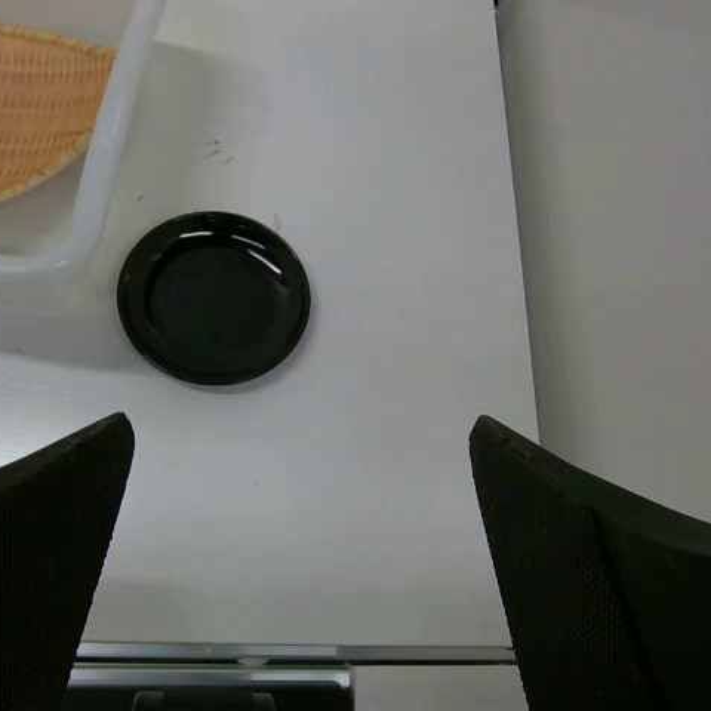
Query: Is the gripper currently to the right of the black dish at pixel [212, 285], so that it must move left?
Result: Yes.
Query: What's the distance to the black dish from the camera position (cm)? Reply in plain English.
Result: The black dish lies at roughly 46.2 cm from the camera.
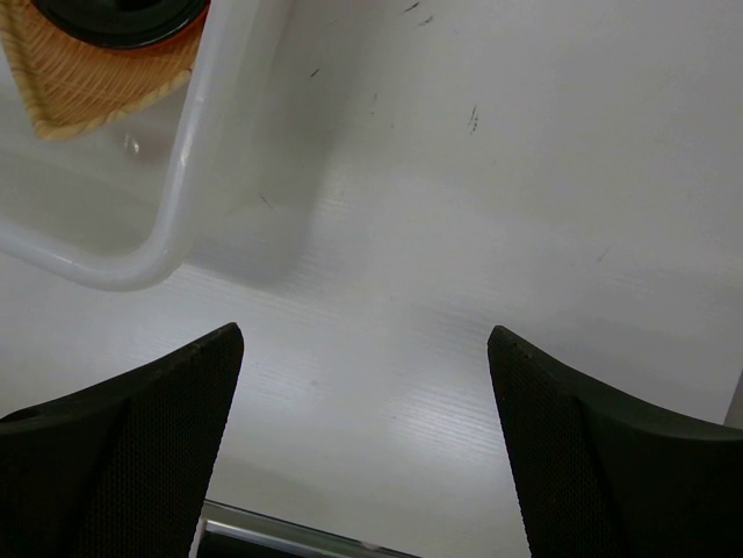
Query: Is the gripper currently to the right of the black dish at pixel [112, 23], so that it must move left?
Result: Yes.
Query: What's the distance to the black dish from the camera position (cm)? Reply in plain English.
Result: The black dish lies at roughly 29.2 cm from the camera.
